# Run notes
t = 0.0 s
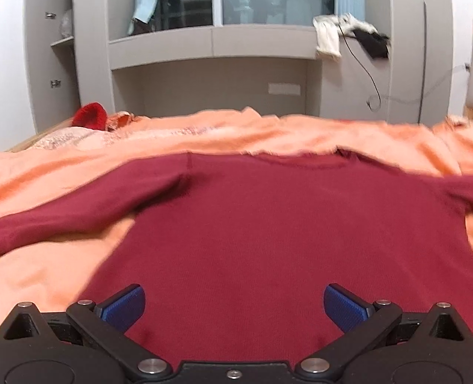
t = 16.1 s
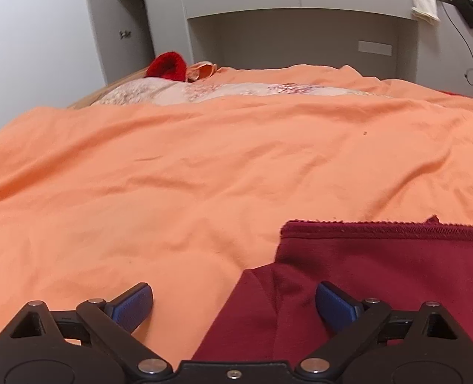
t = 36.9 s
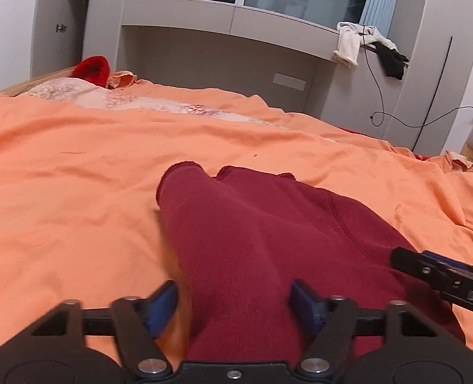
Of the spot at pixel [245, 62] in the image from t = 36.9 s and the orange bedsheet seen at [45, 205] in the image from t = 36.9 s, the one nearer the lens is the orange bedsheet seen at [45, 205] in the image from t = 36.9 s.
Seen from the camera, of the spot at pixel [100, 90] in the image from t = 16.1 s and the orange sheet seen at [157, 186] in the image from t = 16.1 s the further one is the spot at pixel [100, 90] in the image from t = 16.1 s.
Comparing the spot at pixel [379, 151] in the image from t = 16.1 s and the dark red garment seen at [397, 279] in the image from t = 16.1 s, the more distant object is the spot at pixel [379, 151] in the image from t = 16.1 s.
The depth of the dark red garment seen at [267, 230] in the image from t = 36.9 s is 0.2 meters.
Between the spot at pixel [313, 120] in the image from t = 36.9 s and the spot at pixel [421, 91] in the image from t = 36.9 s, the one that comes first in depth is the spot at pixel [313, 120] in the image from t = 36.9 s.
